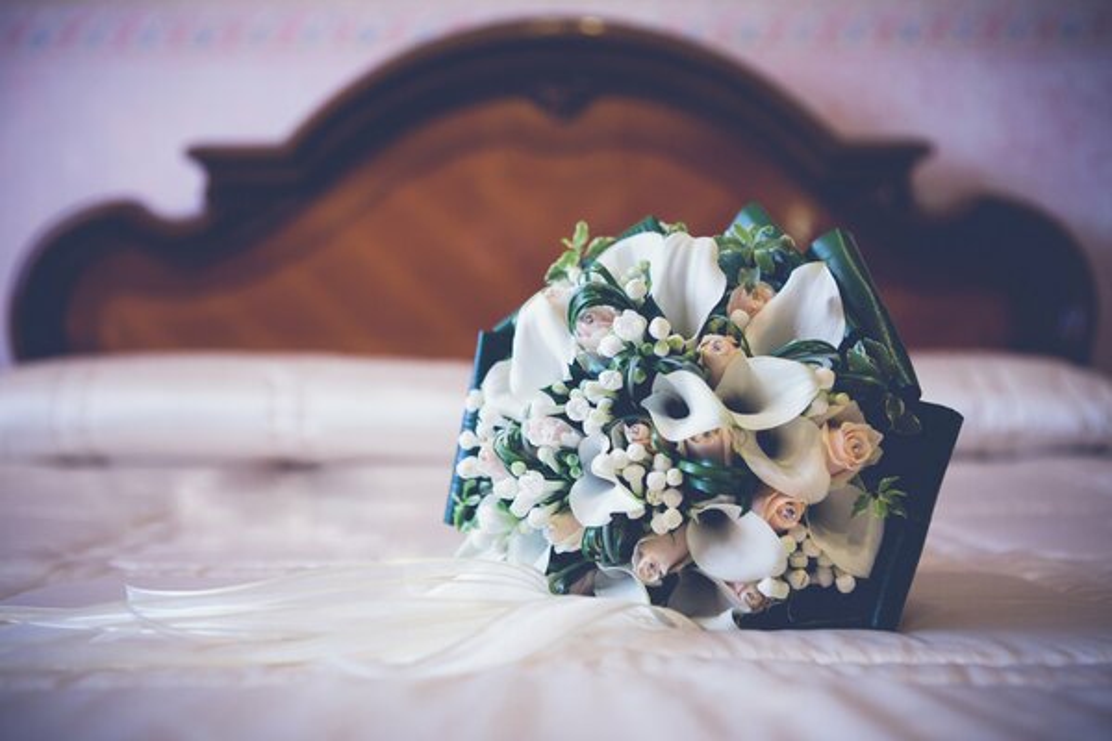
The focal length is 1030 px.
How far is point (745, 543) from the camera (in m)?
0.541
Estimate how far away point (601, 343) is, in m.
0.553
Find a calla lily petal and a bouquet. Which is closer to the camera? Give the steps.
Calla lily petal: at (542, 343), depth ≈ 59.3 cm
Bouquet: at (699, 428), depth ≈ 52.0 cm
Comparison: 52.0 < 59.3
Closer to the camera: bouquet
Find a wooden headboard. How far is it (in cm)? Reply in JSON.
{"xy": [501, 206], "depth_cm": 147.5}
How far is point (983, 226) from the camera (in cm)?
145.9
